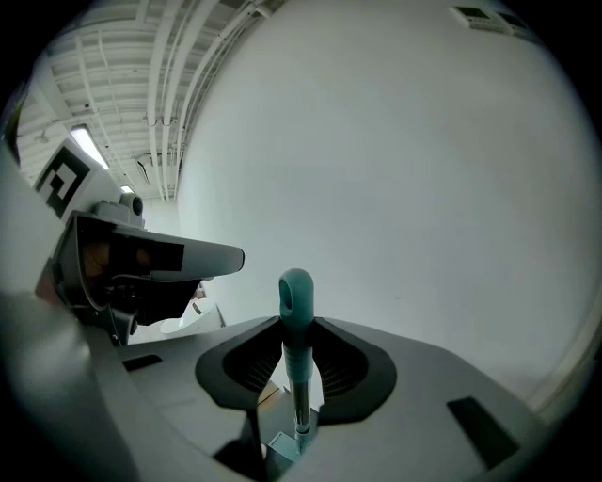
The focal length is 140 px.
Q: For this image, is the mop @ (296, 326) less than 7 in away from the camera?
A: yes
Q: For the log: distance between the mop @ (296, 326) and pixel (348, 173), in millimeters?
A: ~261 mm
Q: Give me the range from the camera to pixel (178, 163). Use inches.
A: ~69.2 in
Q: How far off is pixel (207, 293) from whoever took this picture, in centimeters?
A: ~165.0 cm
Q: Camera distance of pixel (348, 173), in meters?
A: ~0.247 m
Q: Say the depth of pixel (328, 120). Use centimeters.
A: ~24.4 cm
